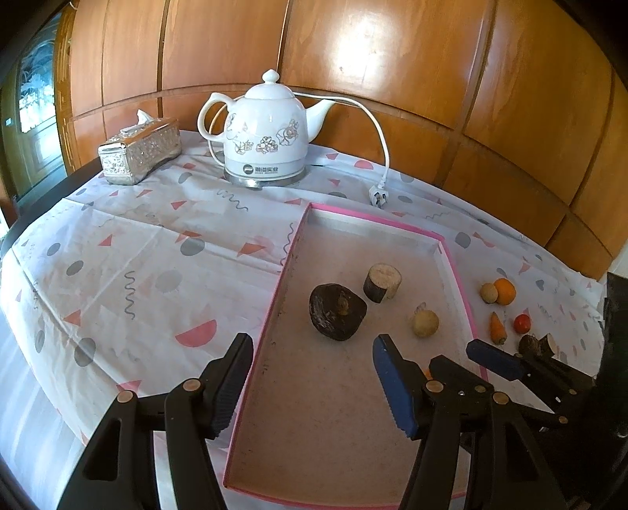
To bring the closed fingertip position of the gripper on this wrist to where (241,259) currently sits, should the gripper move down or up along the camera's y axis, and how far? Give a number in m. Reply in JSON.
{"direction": "up", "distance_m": 0.048}

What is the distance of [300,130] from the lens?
328mm

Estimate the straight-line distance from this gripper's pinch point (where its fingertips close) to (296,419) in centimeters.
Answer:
6.9

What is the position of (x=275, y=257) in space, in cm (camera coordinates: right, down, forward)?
(-3.9, -1.6, 25.7)

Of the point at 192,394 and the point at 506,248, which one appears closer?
the point at 192,394

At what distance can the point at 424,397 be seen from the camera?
6.6cm

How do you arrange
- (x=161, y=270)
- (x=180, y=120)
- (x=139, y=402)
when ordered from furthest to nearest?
(x=180, y=120), (x=161, y=270), (x=139, y=402)

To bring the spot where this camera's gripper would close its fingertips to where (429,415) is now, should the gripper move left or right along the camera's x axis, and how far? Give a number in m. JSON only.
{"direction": "right", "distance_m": 0.037}

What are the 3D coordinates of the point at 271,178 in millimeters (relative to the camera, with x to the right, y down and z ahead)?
(-64, -152, 365)

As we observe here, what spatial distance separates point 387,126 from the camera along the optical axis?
397 millimetres

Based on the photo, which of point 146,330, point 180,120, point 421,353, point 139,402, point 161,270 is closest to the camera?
point 139,402

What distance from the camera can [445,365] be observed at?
0.13 meters

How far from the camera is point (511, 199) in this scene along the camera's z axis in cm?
39.0

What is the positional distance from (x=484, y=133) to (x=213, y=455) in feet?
2.01

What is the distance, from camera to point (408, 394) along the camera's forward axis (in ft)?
0.22

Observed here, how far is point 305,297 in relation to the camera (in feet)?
0.72

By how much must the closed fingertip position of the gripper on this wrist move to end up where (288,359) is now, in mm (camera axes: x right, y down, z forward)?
(-17, 32, 45)

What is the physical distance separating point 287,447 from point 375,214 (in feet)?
0.96

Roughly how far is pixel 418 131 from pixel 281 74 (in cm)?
30.5

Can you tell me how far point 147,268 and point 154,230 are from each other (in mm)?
70

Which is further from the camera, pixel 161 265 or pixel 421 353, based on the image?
pixel 161 265

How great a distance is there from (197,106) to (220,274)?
1.725 ft

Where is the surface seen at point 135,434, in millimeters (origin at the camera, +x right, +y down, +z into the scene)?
(-50, 46, 43)

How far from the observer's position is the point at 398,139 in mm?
408

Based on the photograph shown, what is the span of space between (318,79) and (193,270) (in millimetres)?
426

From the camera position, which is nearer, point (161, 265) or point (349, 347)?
point (349, 347)

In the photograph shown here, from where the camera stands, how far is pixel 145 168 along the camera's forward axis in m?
0.36
